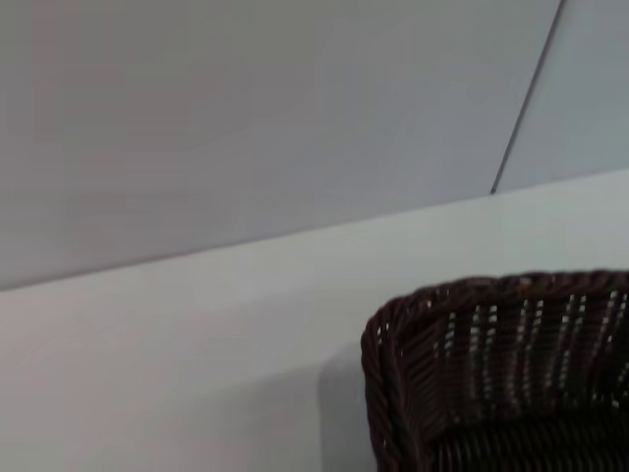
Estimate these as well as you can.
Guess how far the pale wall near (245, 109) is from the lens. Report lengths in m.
0.424 m
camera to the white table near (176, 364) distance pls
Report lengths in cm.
44.4 cm
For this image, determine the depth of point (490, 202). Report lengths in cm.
57.0 cm
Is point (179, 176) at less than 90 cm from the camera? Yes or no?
yes
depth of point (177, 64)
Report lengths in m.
0.384 m
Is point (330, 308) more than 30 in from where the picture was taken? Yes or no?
no
